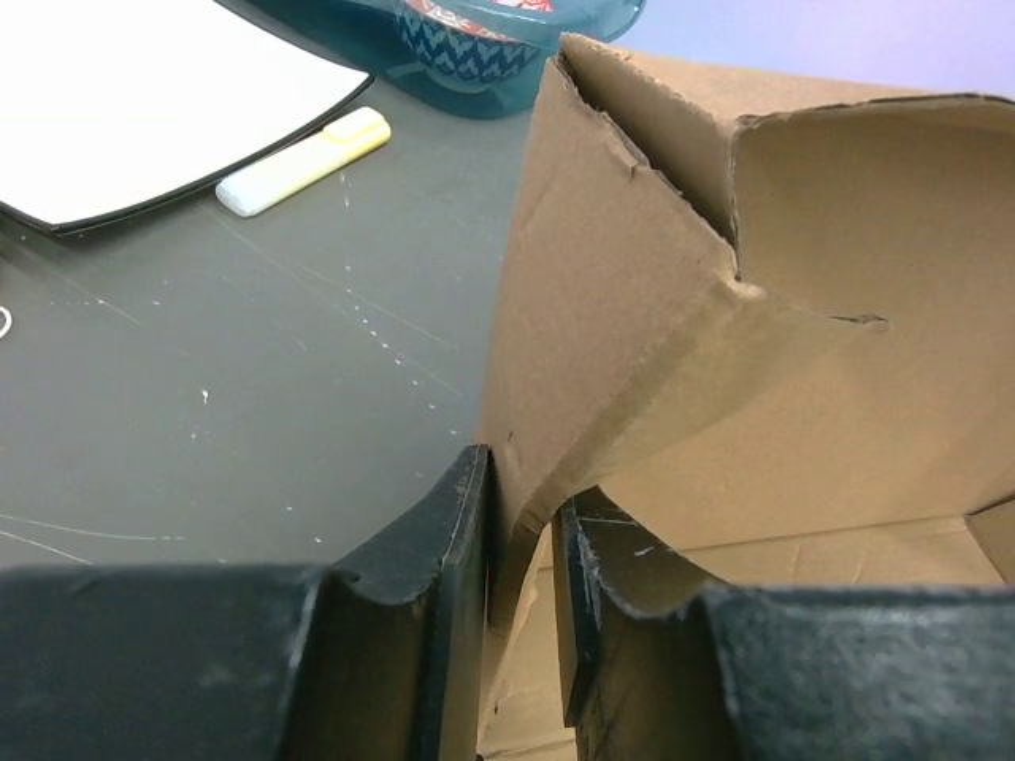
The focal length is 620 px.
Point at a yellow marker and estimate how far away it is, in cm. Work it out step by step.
Location: (283, 173)
Opposite edges: (294, 145), (314, 181)
Apparent size = sqrt((314 - 294)^2 + (181 - 145)^2) = 41 px
Actual size ≈ 2.2 cm
Distance = focal length * actual size / apparent size = 620 * 2.2 / 41 = 33.3 cm
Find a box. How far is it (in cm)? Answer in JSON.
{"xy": [654, 341], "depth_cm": 7.8}
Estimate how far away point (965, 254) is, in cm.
15.2
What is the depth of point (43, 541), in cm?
19.9
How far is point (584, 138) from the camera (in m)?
0.097
